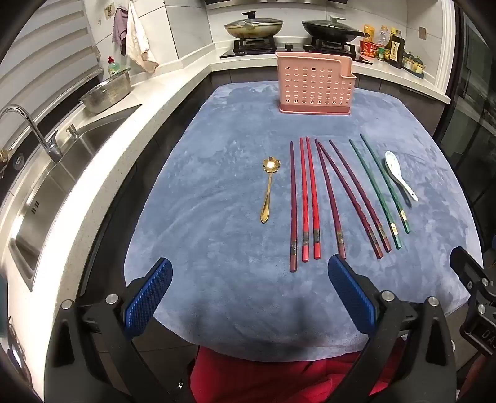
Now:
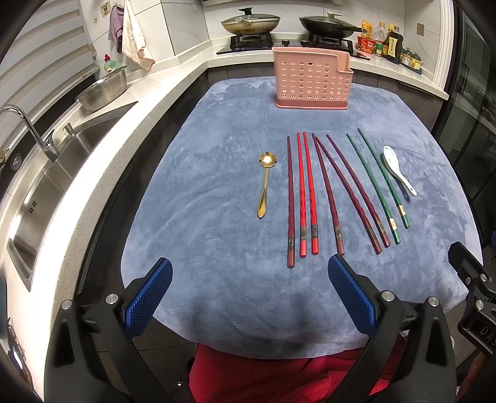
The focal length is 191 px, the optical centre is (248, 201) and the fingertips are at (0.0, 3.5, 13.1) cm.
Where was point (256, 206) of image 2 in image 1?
[260, 210]
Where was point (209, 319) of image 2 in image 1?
[212, 322]
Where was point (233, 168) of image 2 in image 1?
[237, 172]
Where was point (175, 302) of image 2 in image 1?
[178, 305]
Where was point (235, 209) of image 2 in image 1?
[238, 213]
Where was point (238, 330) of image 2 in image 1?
[241, 333]
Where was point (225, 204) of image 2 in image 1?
[228, 208]
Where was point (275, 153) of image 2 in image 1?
[278, 158]
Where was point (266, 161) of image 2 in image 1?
[269, 166]
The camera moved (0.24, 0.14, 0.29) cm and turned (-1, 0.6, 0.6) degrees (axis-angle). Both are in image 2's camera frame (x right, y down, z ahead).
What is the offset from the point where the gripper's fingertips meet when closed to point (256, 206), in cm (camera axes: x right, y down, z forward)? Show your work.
Same point in image 1: (260, 210)
Lens distortion: small
With the camera's turn undone = (260, 210) rotated by (1, -0.6, -0.6) degrees = (258, 207)
Parallax in x = 258 − 256 = 2 px, too small to triangulate
Depth ≈ 26.9 cm
Right of the camera = (x − centre x) × depth ÷ focal length = (256 − 248) × 26.9 ÷ 191 = 1.1 cm
Down from the camera = (y − centre y) × depth ÷ focal length = (206 − 201) × 26.9 ÷ 191 = 0.7 cm
Offset = (right, down, depth) − fingertips = (1.1, 0.7, 26.9) − (0.0, 3.5, 13.1) = (1.1, -2.8, 13.8) cm
Between the fingers? no
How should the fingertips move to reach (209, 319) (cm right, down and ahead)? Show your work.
Same point in image 1: (212, 322)
Lens distortion: too large to triangulate
Depth ≈ 19.1 cm
Right of the camera ≈ -4.6 cm
Down from the camera ≈ 13.9 cm
Offset = (right, down, depth) − fingertips = (-4.6, 13.9, 19.1) − (0.0, 3.5, 13.1) = (-4.6, 10.4, 6.0) cm
Between the fingers? no
